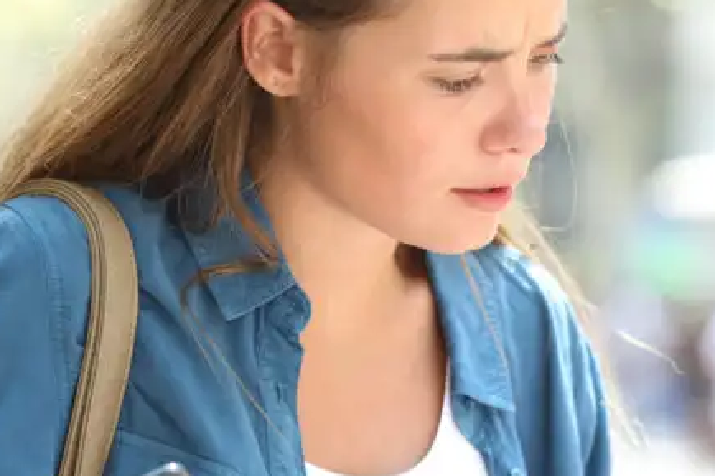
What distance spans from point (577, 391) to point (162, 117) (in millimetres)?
498

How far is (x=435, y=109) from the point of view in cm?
199

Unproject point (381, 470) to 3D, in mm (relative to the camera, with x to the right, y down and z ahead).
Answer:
(21, 203, 2057)

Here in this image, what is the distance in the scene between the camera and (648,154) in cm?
3122

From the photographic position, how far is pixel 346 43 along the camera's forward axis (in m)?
2.01

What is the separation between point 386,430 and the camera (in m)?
2.09

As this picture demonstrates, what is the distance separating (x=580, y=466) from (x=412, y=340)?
0.65 ft

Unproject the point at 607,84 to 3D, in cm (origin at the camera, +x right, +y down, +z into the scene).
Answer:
(328, -202, 3085)

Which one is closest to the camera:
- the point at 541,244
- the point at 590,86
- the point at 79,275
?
the point at 79,275

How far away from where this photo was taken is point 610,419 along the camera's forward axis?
7.69 feet

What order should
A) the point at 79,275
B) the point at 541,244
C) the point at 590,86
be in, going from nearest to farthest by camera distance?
the point at 79,275, the point at 541,244, the point at 590,86

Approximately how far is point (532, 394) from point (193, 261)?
0.38 m

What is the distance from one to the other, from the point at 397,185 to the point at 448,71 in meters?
0.11

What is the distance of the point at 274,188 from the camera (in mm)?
2101

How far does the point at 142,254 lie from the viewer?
1.95 metres

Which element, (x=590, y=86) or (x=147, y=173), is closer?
(x=147, y=173)

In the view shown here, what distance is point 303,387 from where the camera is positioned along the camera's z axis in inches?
81.3

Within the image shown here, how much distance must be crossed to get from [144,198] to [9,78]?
55.8ft

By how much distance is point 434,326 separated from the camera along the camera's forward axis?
2.21 meters

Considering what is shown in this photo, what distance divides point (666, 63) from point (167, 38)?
29.9 metres

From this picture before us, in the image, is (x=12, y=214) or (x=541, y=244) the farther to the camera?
(x=541, y=244)

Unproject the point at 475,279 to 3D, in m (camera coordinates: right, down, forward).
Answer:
(0.11, 0.04, 2.26)

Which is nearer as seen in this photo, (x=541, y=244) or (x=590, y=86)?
(x=541, y=244)
